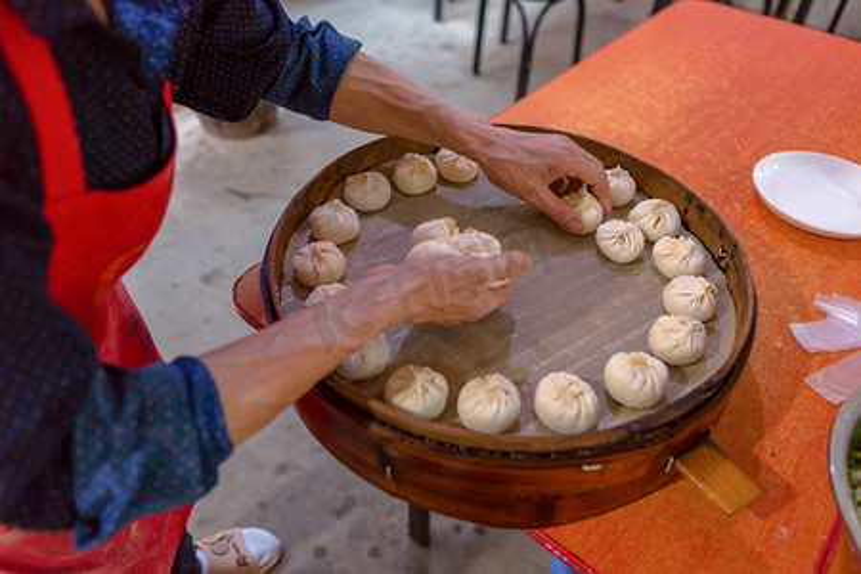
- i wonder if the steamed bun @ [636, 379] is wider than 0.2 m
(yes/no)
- No.
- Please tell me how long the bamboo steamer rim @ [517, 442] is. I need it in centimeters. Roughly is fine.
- Estimated 58 cm.
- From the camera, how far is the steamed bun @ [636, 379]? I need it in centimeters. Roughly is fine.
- About 105 cm from the camera.
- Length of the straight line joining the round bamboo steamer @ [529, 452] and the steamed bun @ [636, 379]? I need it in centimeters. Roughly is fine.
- Looks like 18 cm.
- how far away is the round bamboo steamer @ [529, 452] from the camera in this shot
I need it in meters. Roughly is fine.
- It's roughly 0.97 m from the lens.
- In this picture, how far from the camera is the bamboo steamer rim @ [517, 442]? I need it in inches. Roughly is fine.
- It's about 38 in away.
